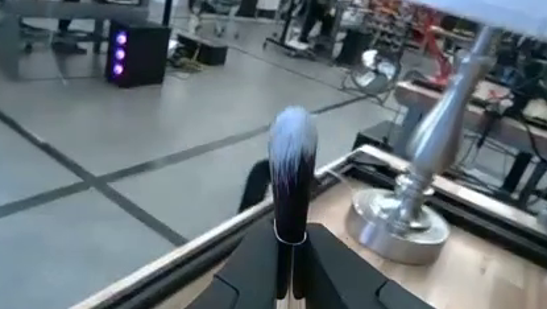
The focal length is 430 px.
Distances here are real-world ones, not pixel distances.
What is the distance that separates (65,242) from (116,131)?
1.160m

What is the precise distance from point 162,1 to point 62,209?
3312 mm

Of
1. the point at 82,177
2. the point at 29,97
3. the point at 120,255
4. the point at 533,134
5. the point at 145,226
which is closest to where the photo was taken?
the point at 533,134

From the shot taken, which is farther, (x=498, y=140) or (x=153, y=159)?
(x=153, y=159)

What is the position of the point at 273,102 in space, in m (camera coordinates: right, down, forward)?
(-0.008, -0.483, 4.034)

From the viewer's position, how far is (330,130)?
3.710 metres

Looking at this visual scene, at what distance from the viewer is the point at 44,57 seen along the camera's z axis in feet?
11.877

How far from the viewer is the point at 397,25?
574.1 cm

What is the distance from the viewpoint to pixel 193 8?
5.262m

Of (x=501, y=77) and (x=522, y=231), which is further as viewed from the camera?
(x=501, y=77)

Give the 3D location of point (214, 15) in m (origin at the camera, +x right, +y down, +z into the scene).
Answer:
(-0.776, -1.791, 5.566)

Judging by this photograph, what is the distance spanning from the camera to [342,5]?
18.915 feet

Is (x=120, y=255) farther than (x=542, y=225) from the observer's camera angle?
Yes

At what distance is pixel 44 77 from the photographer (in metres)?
3.203

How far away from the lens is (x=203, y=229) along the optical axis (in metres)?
1.938

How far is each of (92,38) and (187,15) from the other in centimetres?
192.5

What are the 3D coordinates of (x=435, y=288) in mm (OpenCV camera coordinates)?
(183, 152, 483)

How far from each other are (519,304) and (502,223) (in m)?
0.184

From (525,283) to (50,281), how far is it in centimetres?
142.0

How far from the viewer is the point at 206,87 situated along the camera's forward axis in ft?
12.923

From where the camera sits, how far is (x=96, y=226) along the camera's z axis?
1.753 m

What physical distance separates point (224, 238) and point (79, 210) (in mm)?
1590

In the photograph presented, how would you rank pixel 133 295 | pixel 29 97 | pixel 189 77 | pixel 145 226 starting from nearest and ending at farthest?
pixel 133 295 → pixel 145 226 → pixel 29 97 → pixel 189 77
